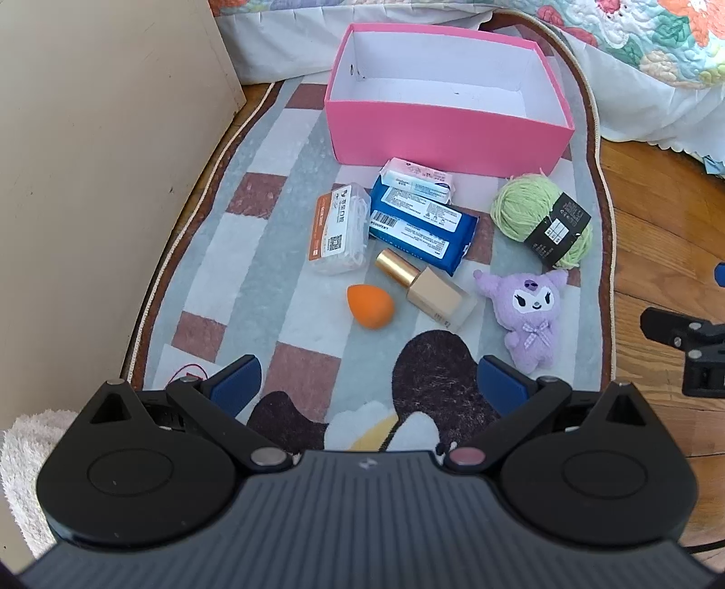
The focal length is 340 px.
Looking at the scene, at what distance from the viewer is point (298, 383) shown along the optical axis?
0.983 ft

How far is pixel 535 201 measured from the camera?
1.056 ft

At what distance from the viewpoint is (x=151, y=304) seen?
1.108 feet

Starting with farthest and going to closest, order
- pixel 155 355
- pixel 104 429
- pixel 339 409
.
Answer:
1. pixel 155 355
2. pixel 339 409
3. pixel 104 429

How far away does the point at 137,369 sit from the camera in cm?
30.9

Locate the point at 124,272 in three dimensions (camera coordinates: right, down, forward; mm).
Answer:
(-269, -7, 310)

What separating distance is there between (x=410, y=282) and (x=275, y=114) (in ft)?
1.051

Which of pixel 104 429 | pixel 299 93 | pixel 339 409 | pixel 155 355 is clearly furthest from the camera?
pixel 299 93

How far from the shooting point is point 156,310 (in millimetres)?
335

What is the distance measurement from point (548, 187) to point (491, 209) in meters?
0.071

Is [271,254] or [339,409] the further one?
[271,254]

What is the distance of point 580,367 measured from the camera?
11.34 inches

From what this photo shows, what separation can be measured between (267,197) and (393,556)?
0.389 metres

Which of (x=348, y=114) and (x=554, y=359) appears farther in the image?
(x=348, y=114)

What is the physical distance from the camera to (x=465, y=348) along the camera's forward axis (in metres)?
0.304

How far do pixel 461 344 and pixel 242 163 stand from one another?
1.125 ft

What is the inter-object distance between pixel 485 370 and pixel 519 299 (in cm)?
20.5

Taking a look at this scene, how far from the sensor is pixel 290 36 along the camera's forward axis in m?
0.424

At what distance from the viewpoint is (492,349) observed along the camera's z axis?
302 mm

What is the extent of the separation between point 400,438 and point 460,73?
1.580ft

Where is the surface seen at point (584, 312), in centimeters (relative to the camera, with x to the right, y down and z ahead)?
(23.7, 3.7, 30.8)

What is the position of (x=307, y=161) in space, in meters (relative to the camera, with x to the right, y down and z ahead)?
(-0.070, -0.144, 0.397)

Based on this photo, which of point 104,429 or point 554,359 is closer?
point 104,429
